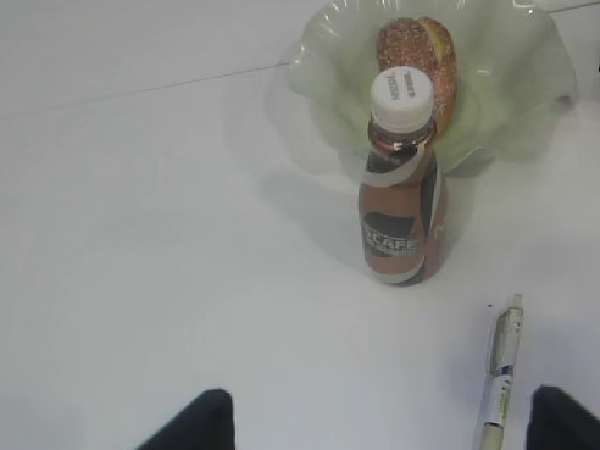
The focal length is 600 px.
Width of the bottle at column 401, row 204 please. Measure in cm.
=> Roughly 4.7 centimetres.
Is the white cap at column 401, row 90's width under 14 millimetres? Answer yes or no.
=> No.
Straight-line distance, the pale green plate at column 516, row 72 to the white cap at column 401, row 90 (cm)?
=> Roughly 23.9 centimetres.
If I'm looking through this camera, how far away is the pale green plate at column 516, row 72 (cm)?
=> Roughly 49.8 centimetres.
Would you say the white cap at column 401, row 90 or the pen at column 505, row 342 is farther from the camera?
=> The pen.
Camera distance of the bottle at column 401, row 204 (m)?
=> Roughly 0.346 metres.
